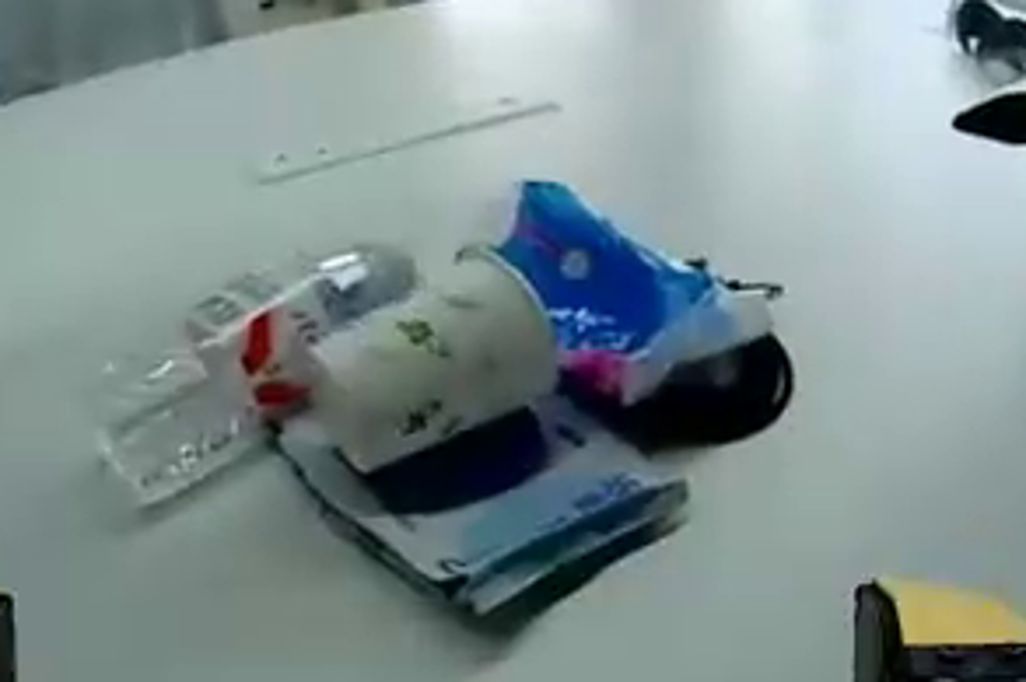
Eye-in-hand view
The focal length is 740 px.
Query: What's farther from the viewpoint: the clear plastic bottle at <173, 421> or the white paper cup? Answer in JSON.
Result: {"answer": "clear plastic bottle"}
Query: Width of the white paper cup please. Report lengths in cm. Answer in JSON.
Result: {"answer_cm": 5.2}
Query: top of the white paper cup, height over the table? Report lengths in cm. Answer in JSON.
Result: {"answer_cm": 7.5}
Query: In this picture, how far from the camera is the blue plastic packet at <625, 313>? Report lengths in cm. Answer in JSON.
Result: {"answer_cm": 32.8}
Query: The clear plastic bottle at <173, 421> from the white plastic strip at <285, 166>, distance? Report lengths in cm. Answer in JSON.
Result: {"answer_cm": 33.6}
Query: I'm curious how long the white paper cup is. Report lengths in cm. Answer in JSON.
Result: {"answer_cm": 9.1}
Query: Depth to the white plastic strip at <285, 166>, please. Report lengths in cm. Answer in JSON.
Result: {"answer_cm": 60.9}
